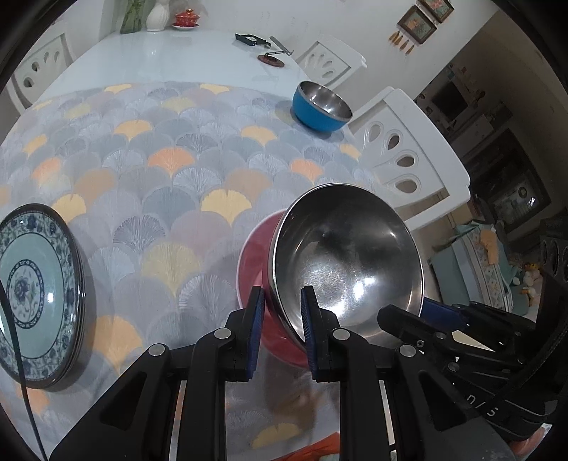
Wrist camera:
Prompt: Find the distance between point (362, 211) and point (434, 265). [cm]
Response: 200.4 centimeters

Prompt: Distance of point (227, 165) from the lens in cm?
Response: 25.8 centimeters

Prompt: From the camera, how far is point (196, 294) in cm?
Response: 18.0 centimeters

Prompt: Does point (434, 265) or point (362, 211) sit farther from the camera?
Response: point (434, 265)

